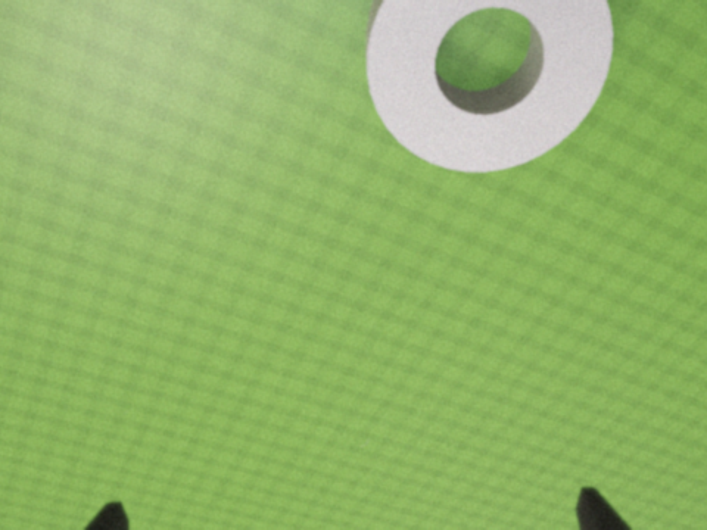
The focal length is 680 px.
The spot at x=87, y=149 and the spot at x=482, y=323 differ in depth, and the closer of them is the spot at x=87, y=149.
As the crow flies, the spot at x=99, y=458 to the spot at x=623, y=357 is 0.247 m.
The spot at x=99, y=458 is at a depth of 0.329 m.
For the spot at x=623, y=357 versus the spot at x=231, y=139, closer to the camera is the spot at x=231, y=139.
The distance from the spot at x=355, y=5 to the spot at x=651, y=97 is 0.102 m.
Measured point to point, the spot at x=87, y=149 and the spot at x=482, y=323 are 0.163 m apart.
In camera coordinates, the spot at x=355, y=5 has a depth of 0.203 m.
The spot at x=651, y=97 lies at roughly 0.221 m from the camera.
